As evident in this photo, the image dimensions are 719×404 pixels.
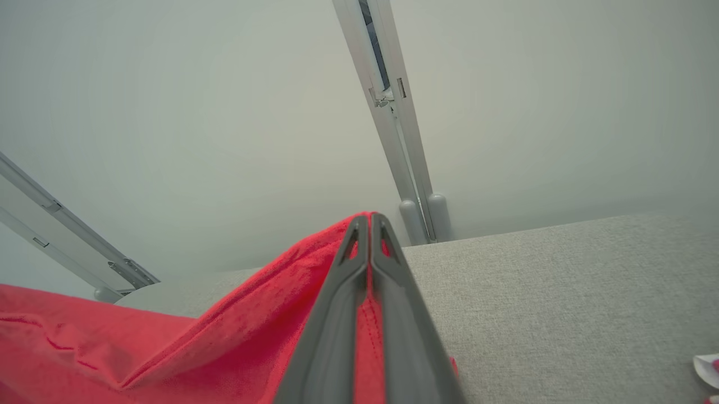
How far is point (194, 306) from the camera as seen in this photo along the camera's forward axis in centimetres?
41.4

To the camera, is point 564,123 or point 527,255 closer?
point 527,255

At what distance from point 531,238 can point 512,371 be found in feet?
0.541

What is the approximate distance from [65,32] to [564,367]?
0.893m

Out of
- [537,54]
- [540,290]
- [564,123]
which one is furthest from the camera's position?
[564,123]

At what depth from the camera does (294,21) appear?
440 mm

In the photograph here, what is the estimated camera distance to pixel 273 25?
0.448 meters

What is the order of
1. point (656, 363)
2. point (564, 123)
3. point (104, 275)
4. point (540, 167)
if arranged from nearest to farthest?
1. point (656, 363)
2. point (564, 123)
3. point (540, 167)
4. point (104, 275)

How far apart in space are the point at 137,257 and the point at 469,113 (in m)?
1.089

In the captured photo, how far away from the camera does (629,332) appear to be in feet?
0.697

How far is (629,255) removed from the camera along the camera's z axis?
26.6 centimetres

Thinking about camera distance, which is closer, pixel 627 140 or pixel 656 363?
pixel 656 363

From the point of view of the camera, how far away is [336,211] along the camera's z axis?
68.0 centimetres

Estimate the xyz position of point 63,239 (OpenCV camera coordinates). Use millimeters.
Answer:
(-861, 112, 771)

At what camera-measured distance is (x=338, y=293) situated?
0.070 m

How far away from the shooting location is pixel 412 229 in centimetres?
68.3

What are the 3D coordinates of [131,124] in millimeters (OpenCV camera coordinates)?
(-502, -168, 596)

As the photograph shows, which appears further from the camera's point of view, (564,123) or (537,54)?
(564,123)

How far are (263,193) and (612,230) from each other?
63.5 cm

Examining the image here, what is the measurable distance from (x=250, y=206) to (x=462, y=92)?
1.797ft

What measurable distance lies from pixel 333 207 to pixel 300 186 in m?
0.095

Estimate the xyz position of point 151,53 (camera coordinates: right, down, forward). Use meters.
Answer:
(-0.384, -0.275, 0.498)

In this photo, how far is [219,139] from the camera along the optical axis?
59.5 centimetres
